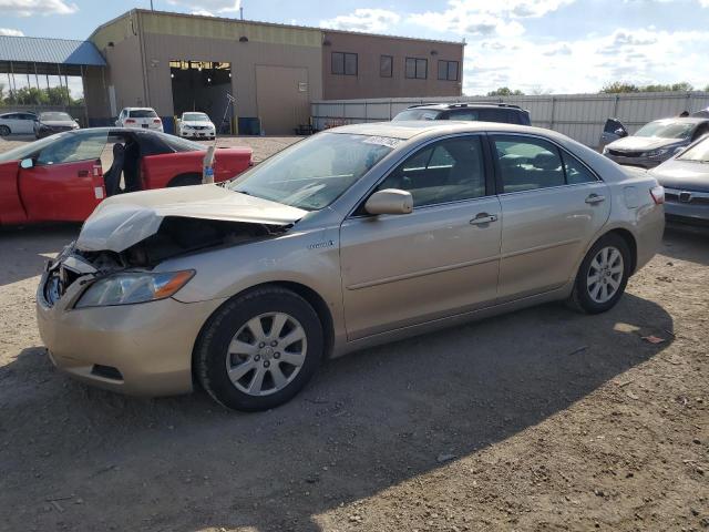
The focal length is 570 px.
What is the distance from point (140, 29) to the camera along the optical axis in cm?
3384

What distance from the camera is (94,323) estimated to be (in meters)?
2.98

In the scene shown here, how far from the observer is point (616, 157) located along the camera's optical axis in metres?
13.0

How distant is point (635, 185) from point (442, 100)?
23.0m

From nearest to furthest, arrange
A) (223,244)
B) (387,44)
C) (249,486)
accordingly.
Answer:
(249,486) < (223,244) < (387,44)

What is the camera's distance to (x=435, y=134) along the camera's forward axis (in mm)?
3980

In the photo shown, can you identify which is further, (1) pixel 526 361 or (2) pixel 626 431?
(1) pixel 526 361

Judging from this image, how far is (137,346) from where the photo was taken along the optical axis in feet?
9.65

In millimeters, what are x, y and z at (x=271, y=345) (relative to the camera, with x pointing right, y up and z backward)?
(-474, -455, -3293)

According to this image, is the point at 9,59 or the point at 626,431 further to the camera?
the point at 9,59

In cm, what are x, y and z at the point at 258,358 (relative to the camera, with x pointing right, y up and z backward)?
(-55, -53, -326)

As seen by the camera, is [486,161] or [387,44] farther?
[387,44]

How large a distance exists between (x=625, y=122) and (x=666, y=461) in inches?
854

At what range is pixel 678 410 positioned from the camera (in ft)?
11.3

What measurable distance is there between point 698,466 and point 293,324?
88.6 inches

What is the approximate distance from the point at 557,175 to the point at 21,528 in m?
4.07

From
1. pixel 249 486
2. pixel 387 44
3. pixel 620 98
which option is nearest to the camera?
pixel 249 486

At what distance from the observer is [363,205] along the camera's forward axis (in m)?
3.55

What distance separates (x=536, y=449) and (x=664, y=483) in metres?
0.60

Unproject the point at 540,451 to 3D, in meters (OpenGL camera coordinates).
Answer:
(0.98, -0.98, -3.01)

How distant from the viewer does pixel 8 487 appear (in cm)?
270

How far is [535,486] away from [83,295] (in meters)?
2.52

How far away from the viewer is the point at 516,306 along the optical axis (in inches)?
172
